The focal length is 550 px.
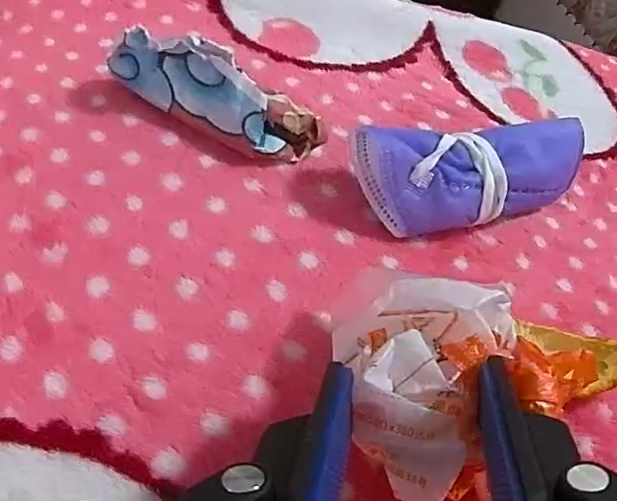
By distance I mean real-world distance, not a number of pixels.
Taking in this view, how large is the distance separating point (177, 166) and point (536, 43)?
23.5 centimetres

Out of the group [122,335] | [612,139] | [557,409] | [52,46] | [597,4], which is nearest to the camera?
[557,409]

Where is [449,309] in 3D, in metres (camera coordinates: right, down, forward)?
(0.034, 0.014, 0.128)

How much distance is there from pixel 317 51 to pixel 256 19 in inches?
1.45

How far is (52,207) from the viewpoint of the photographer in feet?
0.556

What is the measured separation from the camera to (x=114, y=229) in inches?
6.69

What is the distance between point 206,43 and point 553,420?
165mm

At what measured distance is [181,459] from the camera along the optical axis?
0.431ft

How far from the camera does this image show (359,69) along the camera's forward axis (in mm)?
252

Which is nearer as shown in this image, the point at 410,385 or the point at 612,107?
the point at 410,385

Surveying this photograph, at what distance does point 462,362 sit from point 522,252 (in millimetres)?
98

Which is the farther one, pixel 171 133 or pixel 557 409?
pixel 171 133

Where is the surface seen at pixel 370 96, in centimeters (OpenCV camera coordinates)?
(2.7, -7.0, 24.2)

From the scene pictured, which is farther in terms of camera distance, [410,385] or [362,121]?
[362,121]

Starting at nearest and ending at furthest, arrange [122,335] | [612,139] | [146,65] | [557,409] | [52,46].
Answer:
[557,409] < [122,335] < [146,65] < [52,46] < [612,139]

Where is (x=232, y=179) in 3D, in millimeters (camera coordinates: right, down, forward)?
(-27, -25, 193)

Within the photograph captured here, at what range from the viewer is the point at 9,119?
0.188 meters

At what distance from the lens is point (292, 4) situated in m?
0.267

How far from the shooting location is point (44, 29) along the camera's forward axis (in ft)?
0.733

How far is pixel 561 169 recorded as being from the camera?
0.203 metres

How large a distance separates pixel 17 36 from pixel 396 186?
190mm

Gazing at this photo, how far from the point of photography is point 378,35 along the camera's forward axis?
0.271 meters

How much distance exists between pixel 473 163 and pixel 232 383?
0.113 m
